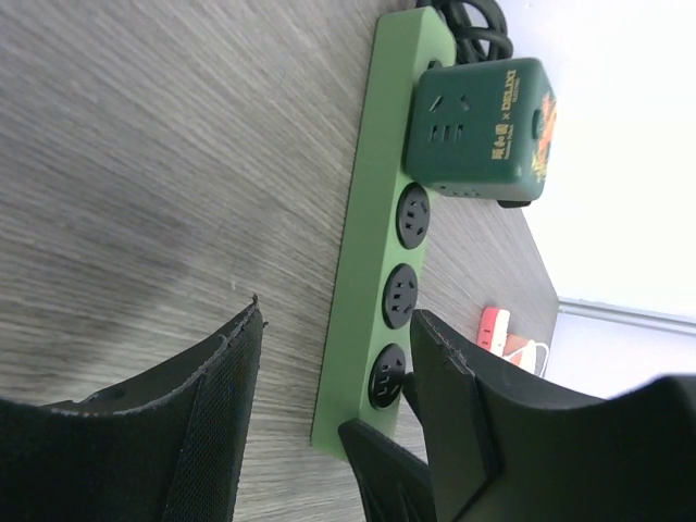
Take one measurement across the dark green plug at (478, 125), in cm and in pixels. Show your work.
True size ≈ 6.8 cm
Endpoints: (412, 119), (551, 133)
Size in pixels = √((551 - 412)² + (133 - 119)²) = 140 px
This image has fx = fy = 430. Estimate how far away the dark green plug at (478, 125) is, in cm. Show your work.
Depth = focal length · true size / size in pixels = 430 · 6.8 / 140 = 20.9 cm
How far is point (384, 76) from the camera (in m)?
0.228
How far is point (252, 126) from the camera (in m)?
0.175
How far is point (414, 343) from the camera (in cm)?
13.6
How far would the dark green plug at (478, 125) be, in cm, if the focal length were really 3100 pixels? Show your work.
Depth = focal length · true size / size in pixels = 3100 · 6.8 / 140 = 150.6 cm
